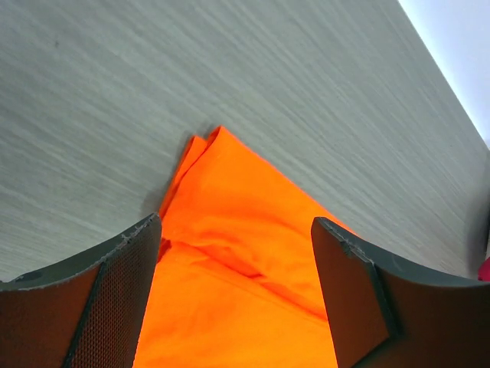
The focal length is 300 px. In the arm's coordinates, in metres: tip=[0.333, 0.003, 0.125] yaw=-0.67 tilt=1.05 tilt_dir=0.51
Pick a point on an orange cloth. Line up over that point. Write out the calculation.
Orange cloth: at (235, 302)
Spot straight below the gripper: (164, 214)
Offset right in the picture: about 0.069 m
Offset up in the picture: about -0.083 m
Picture right, in the arm's axes = (cos(yaw), sin(yaw)) = (cos(-0.67), sin(-0.67)) = (0.784, -0.621)
Picture up, in the arm's axes = (-sin(yaw), cos(yaw)) = (0.621, 0.784)
Move = offset right * picture right + offset up * picture up = 0.069 * (0.784, -0.621) + (-0.083) * (0.621, 0.784) = (0.003, -0.108) m
Target = tip + move = (0.333, 0.003) + (0.003, -0.108) = (0.336, -0.105) m
Distance to move = sqrt(0.003^2 + (-0.108)^2) = 0.108 m
Lined up already (within 0.02 m)? 0.108 >= 0.02, so no
